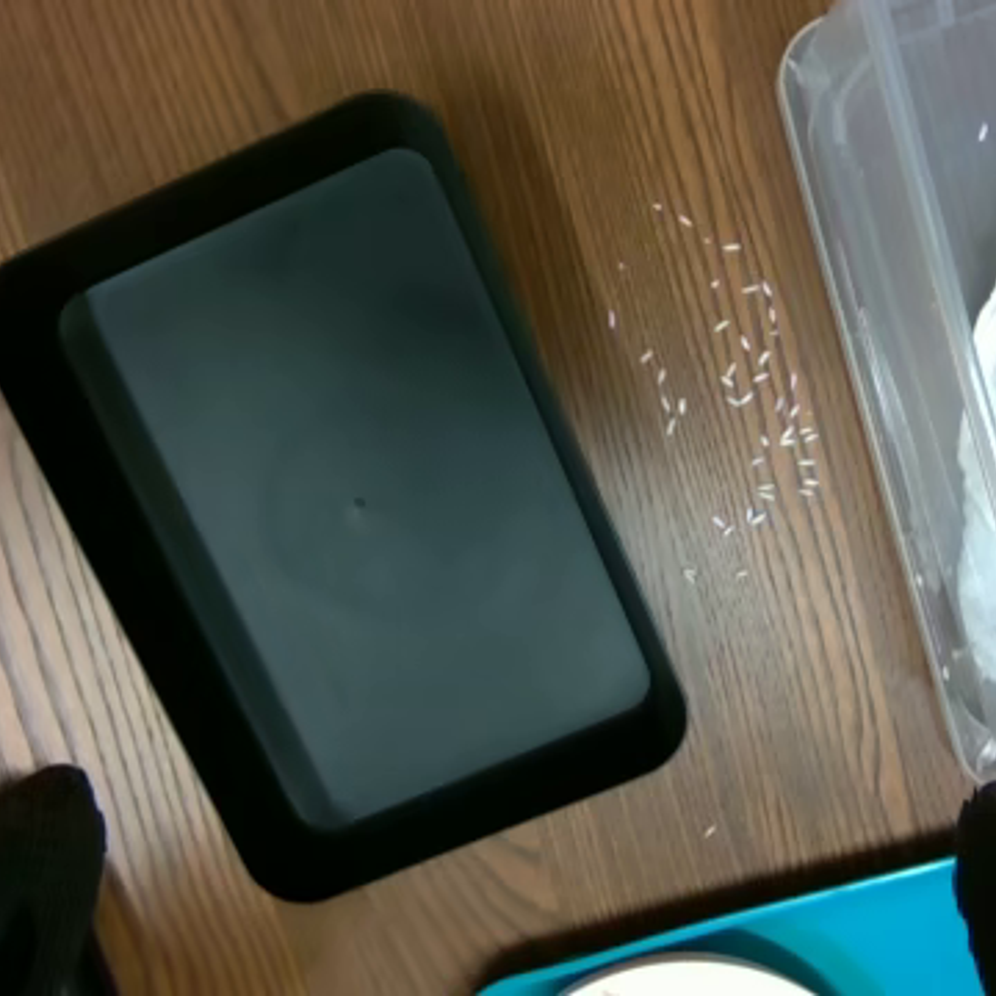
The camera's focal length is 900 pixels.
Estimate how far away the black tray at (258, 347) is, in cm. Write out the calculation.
Physical span ≈ 28.6 cm
Opposite edges: (184, 178), (477, 837)
Span in pixels = √((477 - 184)² + (837 - 178)²) = 721 px
Distance from the camera = focal length × physical span / span in pixels = 900 × 28.6 / 721 = 35.7 cm
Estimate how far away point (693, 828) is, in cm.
39.4
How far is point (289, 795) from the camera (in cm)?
39.3
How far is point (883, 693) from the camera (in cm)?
38.2
